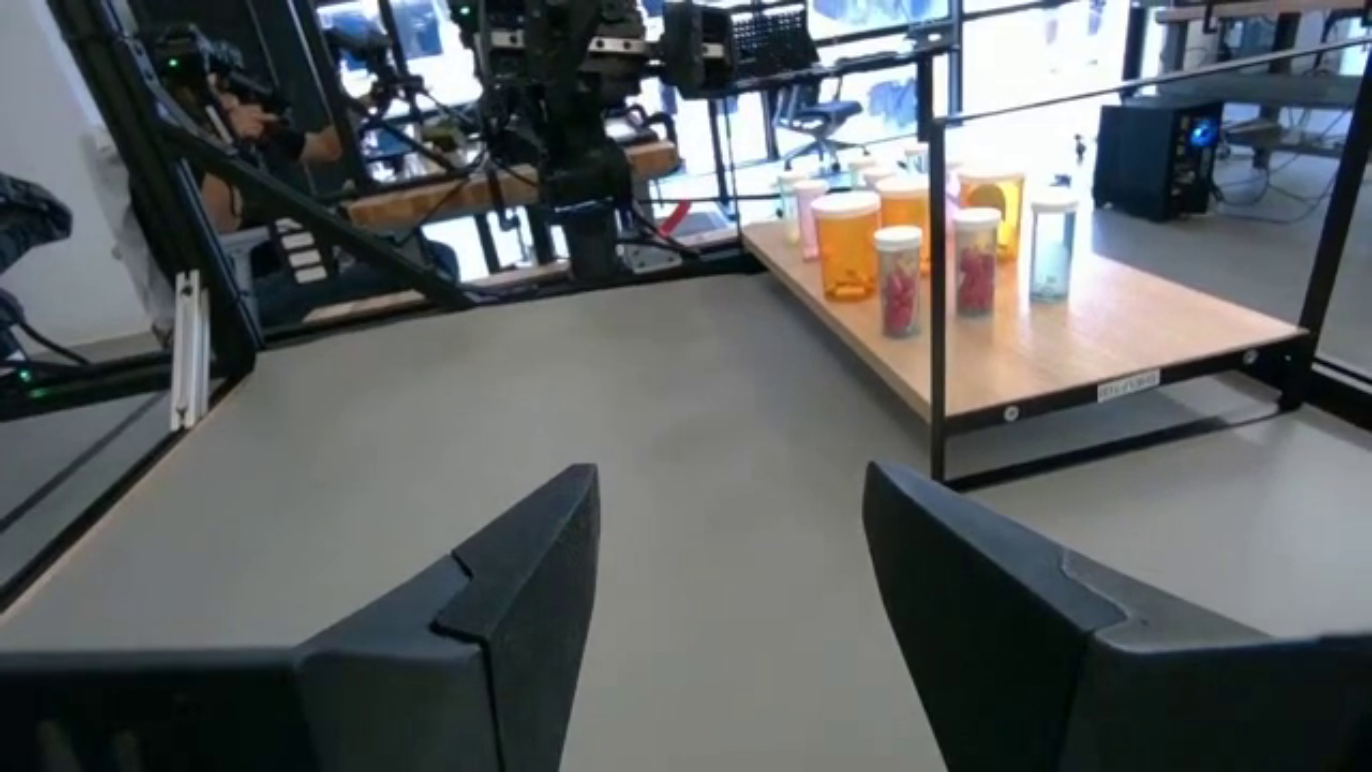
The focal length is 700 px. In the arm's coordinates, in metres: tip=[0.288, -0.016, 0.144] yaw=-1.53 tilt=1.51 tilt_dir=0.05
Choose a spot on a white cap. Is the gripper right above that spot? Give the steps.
White cap: pixel (841, 204)
Going straight down, the gripper lands: below the image
Gap right in the image: about 0.100 m
Gap up in the image: about 0.394 m
Image right, in the arm's axes = (cos(yaw), sin(yaw)) = (cos(-1.53), sin(-1.53)) = (0.041, -0.999)
Image up, in the arm's axes = (-sin(yaw), cos(yaw)) = (0.999, 0.041)
Move = gap right * image right + gap up * image up = 0.100 * (0.041, -0.999) + 0.394 * (0.999, 0.041) = (0.398, -0.084) m
New position = tip + move = (0.288, -0.016) + (0.398, -0.084) = (0.686, -0.100) m
Length of the move = sqrt(0.398^2 + (-0.084)^2) = 0.407 m
Lined up (within 0.02 m)? 0.407 >= 0.02, so no
